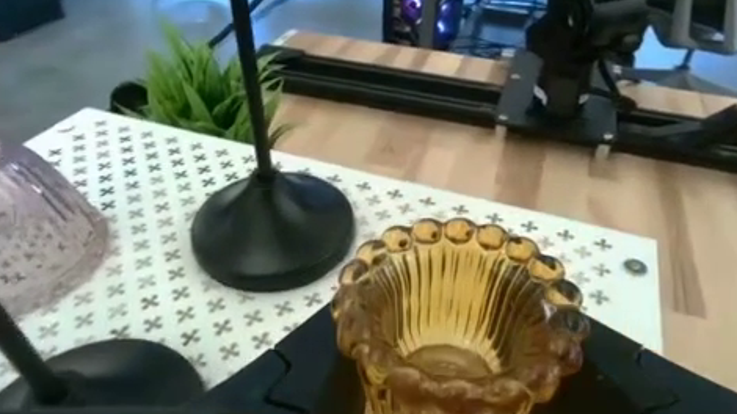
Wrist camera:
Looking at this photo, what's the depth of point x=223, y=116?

around 13.7 in

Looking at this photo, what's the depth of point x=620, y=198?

around 18.8 in

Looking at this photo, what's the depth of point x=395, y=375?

around 2.8 in

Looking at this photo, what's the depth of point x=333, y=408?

around 2.7 in

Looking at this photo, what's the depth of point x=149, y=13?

around 137.9 in

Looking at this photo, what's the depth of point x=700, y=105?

around 23.9 in

